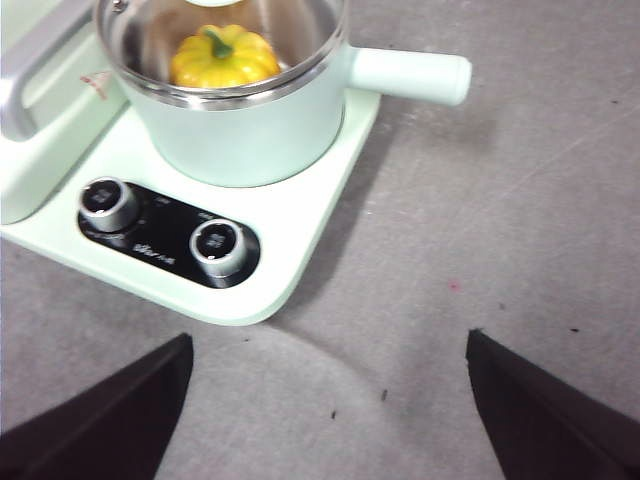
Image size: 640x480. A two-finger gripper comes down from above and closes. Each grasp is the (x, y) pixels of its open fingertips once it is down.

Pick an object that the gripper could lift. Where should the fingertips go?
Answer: [[164, 277], [281, 227]]

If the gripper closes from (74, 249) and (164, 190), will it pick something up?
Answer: No

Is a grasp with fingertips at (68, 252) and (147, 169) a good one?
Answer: No

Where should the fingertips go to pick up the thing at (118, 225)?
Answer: [[83, 237], [140, 184]]

